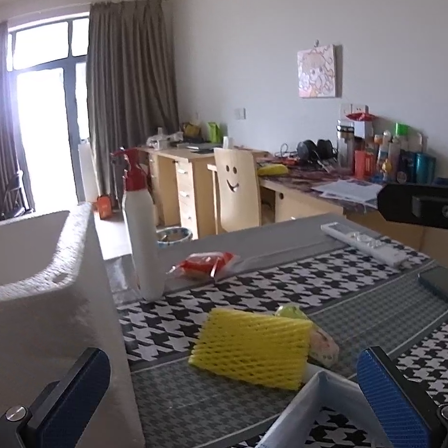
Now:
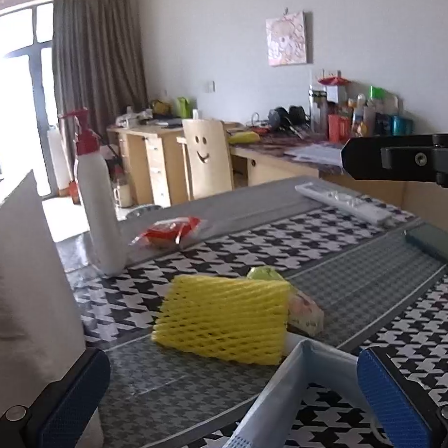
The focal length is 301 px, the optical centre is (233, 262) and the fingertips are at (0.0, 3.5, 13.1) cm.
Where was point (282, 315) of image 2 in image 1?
[303, 348]
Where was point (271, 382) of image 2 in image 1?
[292, 403]
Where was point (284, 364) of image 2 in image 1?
[303, 389]
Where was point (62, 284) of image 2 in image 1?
[113, 309]
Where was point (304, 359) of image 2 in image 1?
[320, 387]
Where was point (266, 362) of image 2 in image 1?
[287, 387]
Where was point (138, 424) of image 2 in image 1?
[175, 433]
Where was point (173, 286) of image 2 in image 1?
[210, 317]
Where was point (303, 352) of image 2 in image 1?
[320, 380]
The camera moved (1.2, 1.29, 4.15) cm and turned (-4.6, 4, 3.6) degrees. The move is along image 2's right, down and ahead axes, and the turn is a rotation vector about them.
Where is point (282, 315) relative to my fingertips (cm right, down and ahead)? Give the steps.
In image 1: (303, 348)
Lens distortion: small
Without the rotation = (303, 348) rotated by (4.6, -4, -3.6) degrees = (284, 318)
Parallax in y = 318 - 315 = 3 px, too small to triangulate
Depth by eye ≈ 22.5 cm
Right of the camera = (x - centre x) · depth / focal length = (282 - 233) · 22.5 / 301 = 3.7 cm
Down from the camera = (y - centre y) · depth / focal length = (315 - 262) · 22.5 / 301 = 4.0 cm
From the fingertips = (right, down, depth) - fingertips = (3.7, 4.0, 22.5) - (0.0, 3.5, 13.1) = (3.7, 0.5, 9.4) cm
Is that point where the fingertips would close? no
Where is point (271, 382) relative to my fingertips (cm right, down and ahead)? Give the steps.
In image 1: (292, 403)
Lens distortion: too large to triangulate
Depth by eye ≈ 16.6 cm
Right of the camera ≈ 2.3 cm
Down from the camera ≈ 7.0 cm
From the fingertips = (right, down, depth) - fingertips = (2.3, 7.0, 16.6) - (0.0, 3.5, 13.1) = (2.3, 3.5, 3.5) cm
Is that point where the fingertips would close? no
